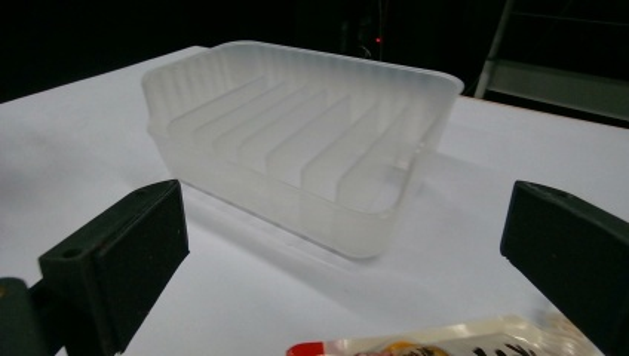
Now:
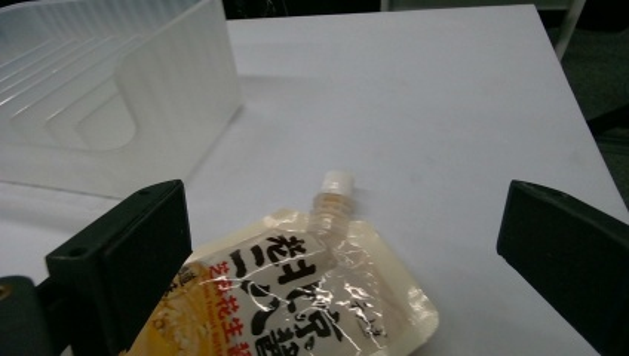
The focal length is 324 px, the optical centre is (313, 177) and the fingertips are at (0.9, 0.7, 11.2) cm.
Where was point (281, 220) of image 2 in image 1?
[510, 324]
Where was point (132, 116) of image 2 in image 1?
[402, 188]
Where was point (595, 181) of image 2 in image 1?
out of view
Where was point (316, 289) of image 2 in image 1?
out of view
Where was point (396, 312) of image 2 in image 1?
out of view
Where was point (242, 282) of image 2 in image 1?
out of view
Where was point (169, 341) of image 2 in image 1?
out of view
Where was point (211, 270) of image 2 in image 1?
out of view
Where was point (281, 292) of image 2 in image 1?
out of view
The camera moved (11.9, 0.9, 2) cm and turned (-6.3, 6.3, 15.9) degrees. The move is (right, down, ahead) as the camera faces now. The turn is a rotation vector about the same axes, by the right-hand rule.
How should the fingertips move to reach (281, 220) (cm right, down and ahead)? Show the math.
In image 1: (510, 324)
Lens distortion: small
Corrected for the turn = (510, 324) rotated by (6.3, -6.3, -15.9) degrees = (483, 227)
Parallax in x = 483 - 281 = 202 px
Pixels from centre = 483 - 313 = 170 px
Depth = (focal length * move right - pixels from centre * move ahead) / parallax = (324 * 11.9 - 170 * 2) / 202 = (3855.6 - 340) / 202 = 3515.6 / 202 = 17.4 cm
Right of the camera = (x - centre x) * depth / focal length = (281 - 313) * 17.4 / 324 = -1.7 cm
Down from the camera = (y - centre y) * depth / focal length = (220 - 177) * 17.4 / 324 = 2.3 cm
From the fingertips = (right, down, depth) - fingertips = (-1.7, 2.3, 17.4) - (0.9, 0.7, 11.2) = (-2.6, 1.6, 6.2) cm
Between the fingers? no
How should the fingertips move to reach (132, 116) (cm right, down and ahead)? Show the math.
In image 1: (402, 188)
Lens distortion: small
Corrected for the turn = (402, 188) rotated by (6.3, -6.3, -15.9) degrees = (360, 133)
Parallax in x = 360 - 132 = 228 px
Pixels from centre = 360 - 313 = 47 px
Depth = (focal length * move right - pixels from centre * move ahead) / parallax = (324 * 11.9 - 47 * 2) / 228 = (3855.6 - 94) / 228 = 3761.6 / 228 = 16.5 cm
Right of the camera = (x - centre x) * depth / focal length = (132 - 313) * 16.5 / 324 = -9.2 cm
Down from the camera = (y - centre y) * depth / focal length = (116 - 177) * 16.5 / 324 = -3.1 cm
From the fingertips = (right, down, depth) - fingertips = (-9.2, -3.1, 16.5) - (0.9, 0.7, 11.2) = (-10.1, -3.8, 5.3) cm
Between the fingers? no
